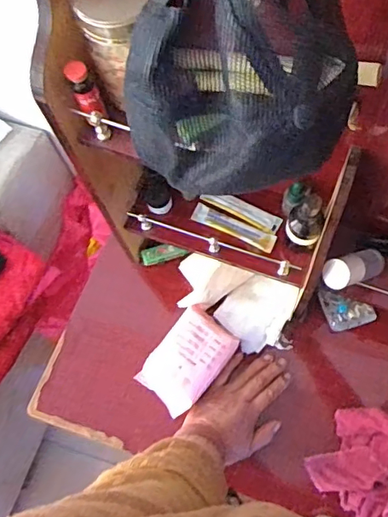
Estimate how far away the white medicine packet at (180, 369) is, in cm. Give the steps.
Edges: (218, 323), (158, 397)
Physical span ~ 13.4 cm
Span in the image = sqrt((218 - 158)**2 + (397 - 323)**2) = 95 px
Focal length ~ 500 px
Depth = focal length * physical span / span in the image = 500 * 13.4 / 95 = 70.5 cm
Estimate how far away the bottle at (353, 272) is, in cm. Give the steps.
Edges: (322, 279), (384, 257)
Physical span ~ 8.4 cm
Span in the image = sqrt((384 - 322)**2 + (279 - 257)**2) = 66 px
Depth = focal length * physical span / span in the image = 500 * 8.4 / 66 = 63.6 cm
